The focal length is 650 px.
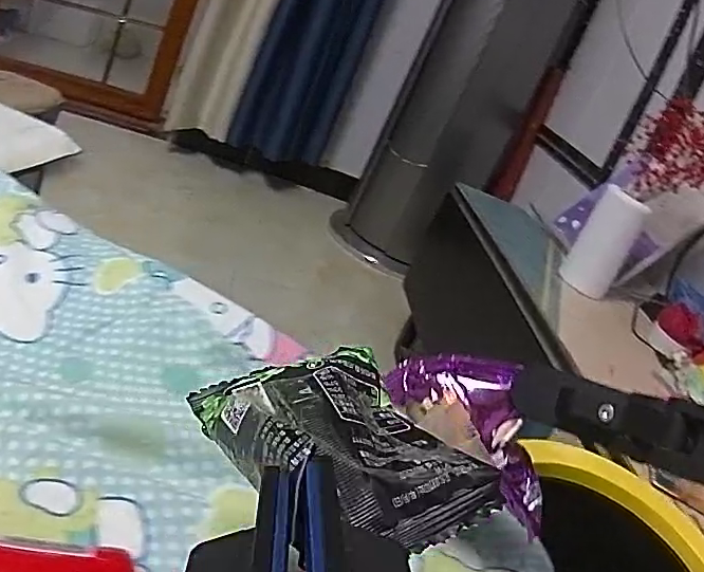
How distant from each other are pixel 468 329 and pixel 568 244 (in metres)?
0.313

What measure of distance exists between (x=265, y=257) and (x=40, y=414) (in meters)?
1.518

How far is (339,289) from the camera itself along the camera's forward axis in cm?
176.3

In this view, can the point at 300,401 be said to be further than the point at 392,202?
No

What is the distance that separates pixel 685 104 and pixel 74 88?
1972 mm

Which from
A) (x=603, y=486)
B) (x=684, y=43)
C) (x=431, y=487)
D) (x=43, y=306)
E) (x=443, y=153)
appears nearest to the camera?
(x=431, y=487)

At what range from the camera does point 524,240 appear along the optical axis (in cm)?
125.2

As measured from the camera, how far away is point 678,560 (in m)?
0.445

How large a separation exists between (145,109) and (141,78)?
0.531 ft

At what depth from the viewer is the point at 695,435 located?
6.06 inches

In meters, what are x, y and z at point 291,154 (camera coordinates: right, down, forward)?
(-0.199, -0.441, 2.152)

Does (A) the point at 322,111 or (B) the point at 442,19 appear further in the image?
(A) the point at 322,111

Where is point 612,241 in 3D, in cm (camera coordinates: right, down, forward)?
(46.4, -8.4, 109.4)

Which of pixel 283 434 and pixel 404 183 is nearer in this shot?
pixel 283 434

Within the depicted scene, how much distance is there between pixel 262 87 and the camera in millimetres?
1994

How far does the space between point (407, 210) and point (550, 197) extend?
0.427m

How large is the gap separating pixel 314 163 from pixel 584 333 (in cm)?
141.9

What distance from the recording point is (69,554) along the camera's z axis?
160 millimetres

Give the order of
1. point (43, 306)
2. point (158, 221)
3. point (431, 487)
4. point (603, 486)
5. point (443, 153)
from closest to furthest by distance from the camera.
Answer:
point (431, 487), point (43, 306), point (603, 486), point (158, 221), point (443, 153)

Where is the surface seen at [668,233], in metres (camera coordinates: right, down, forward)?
(0.642, -0.115, 1.208)

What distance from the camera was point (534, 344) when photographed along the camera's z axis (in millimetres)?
937

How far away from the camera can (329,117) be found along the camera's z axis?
2125mm

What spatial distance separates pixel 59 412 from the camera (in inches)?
9.05
